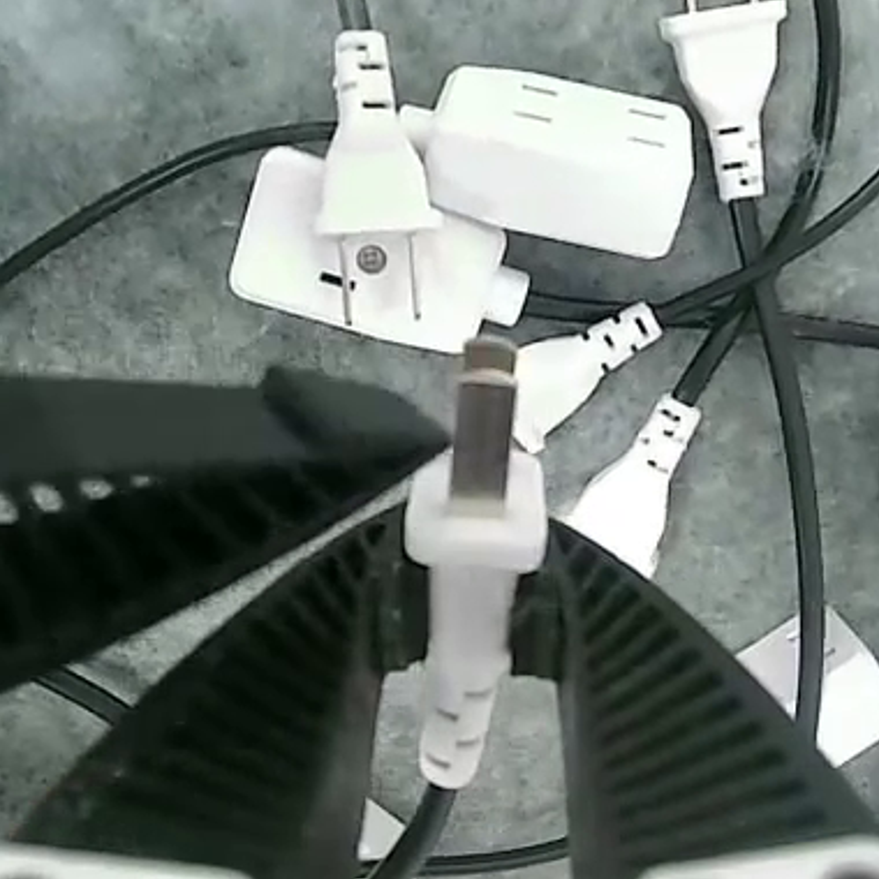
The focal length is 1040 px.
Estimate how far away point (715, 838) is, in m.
0.08
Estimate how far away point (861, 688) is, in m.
0.22
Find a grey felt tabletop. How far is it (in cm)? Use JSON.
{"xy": [45, 33], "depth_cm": 20.7}
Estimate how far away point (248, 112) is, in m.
0.21
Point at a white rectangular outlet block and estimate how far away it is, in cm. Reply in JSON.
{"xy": [565, 170], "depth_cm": 19.1}
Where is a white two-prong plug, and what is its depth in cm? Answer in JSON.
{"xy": [477, 500], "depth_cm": 12.4}
